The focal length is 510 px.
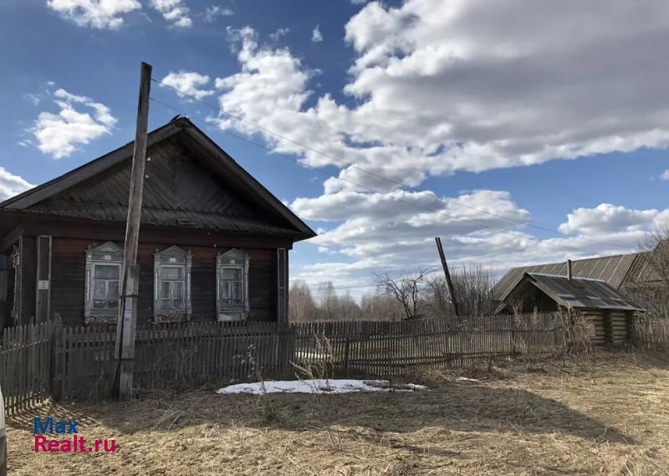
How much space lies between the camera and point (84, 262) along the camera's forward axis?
40.0 feet

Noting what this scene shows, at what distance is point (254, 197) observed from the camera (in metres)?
14.8

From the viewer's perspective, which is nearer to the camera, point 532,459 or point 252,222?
point 532,459

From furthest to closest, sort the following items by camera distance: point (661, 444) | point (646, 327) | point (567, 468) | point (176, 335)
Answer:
1. point (646, 327)
2. point (176, 335)
3. point (661, 444)
4. point (567, 468)

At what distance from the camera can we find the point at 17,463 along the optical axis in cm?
600

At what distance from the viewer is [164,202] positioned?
1341 cm

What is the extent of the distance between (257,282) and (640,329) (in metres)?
18.5

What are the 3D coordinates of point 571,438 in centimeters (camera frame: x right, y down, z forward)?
(313, 265, 679)

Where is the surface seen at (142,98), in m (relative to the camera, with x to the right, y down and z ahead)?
(-3.74, -2.72, 10.02)

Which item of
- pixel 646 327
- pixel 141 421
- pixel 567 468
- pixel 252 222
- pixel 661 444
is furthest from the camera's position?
pixel 646 327

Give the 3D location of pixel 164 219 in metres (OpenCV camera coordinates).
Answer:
(-4.20, -0.45, 12.72)

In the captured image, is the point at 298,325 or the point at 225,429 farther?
the point at 298,325

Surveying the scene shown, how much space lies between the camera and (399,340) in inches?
548

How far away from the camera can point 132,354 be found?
9.53m

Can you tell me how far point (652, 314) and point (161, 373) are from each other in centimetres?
2383

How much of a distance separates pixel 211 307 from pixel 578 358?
12782mm

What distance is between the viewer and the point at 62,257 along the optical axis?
11898mm

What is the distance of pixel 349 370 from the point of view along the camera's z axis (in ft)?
42.5

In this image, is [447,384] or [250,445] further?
[447,384]

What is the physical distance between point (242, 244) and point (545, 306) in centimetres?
1443

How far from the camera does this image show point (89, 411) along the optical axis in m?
8.61

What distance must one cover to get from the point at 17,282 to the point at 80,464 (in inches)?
333

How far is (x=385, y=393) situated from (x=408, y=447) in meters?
4.21
